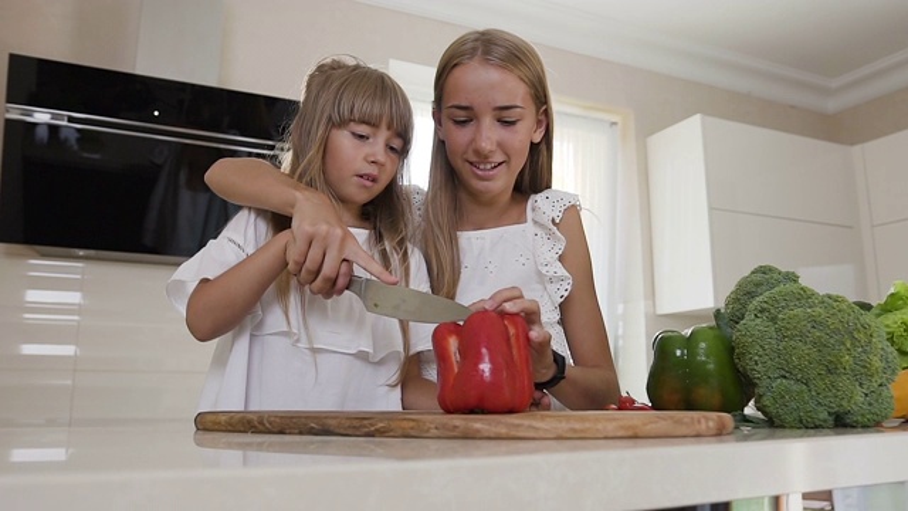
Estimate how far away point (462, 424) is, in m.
0.501
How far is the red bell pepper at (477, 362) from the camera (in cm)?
68.4
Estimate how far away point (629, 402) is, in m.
0.747
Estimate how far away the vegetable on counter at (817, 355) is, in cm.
68.2
